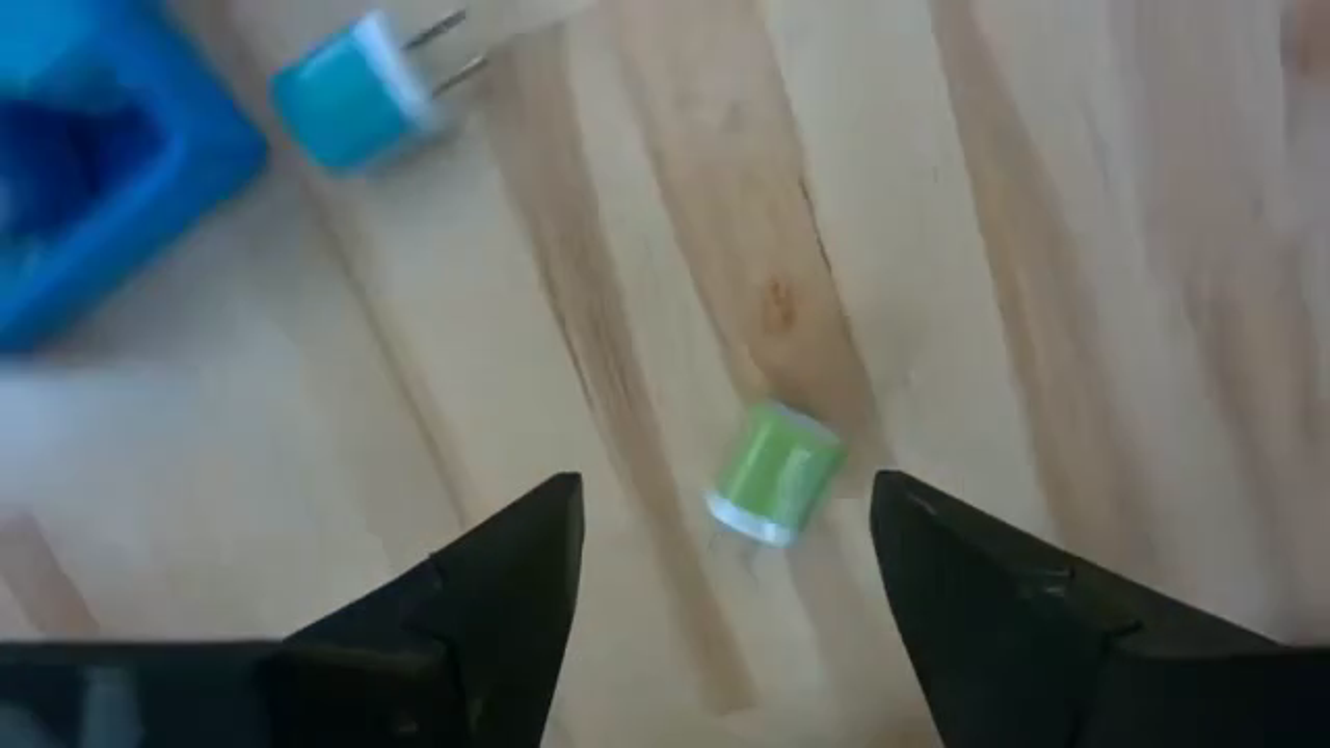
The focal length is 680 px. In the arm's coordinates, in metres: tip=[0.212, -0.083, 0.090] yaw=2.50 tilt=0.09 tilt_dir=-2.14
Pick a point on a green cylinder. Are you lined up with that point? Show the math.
Green cylinder: pixel (774, 472)
Spot straight below the gripper: (706, 353)
Offset right in the picture: about 0.020 m
Offset up in the picture: about -0.031 m
Picture right, in the arm's axes = (cos(yaw), sin(yaw)) = (cos(2.50), sin(2.50)) = (-0.801, 0.598)
Picture up, in the arm's axes = (-sin(yaw), cos(yaw)) = (-0.598, -0.801)
Move = offset right * picture right + offset up * picture up = 0.020 * (-0.801, 0.598) + (-0.031) * (-0.598, -0.801) = (0.003, 0.037) m
Target = tip + move = (0.212, -0.083) + (0.003, 0.037) = (0.215, -0.046) m
Distance to move = sqrt(0.003^2 + 0.037^2) = 0.037 m
Lined up (within 0.02 m)? 0.037 >= 0.02, so no
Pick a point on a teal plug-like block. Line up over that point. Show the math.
Teal plug-like block: pixel (364, 94)
Spot straight below the gripper: (706, 353)
Offset right in the picture: about -0.088 m
Offset up in the picture: about 0.075 m
Picture right, in the arm's axes = (cos(yaw), sin(yaw)) = (cos(2.50), sin(2.50)) = (-0.801, 0.598)
Picture up, in the arm's axes = (-sin(yaw), cos(yaw)) = (-0.598, -0.801)
Move = offset right * picture right + offset up * picture up = -0.088 * (-0.801, 0.598) + 0.075 * (-0.598, -0.801) = (0.026, -0.113) m
Target = tip + move = (0.212, -0.083) + (0.026, -0.113) = (0.238, -0.196) m
Distance to move = sqrt(0.026^2 + (-0.113)^2) = 0.116 m
Lined up before the move (within 0.02 m)? 0.116 >= 0.02, so no
